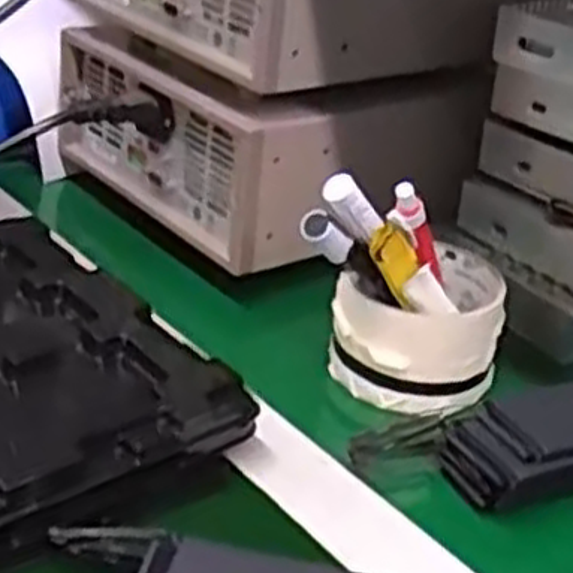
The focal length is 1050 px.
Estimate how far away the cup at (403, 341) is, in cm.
54.1
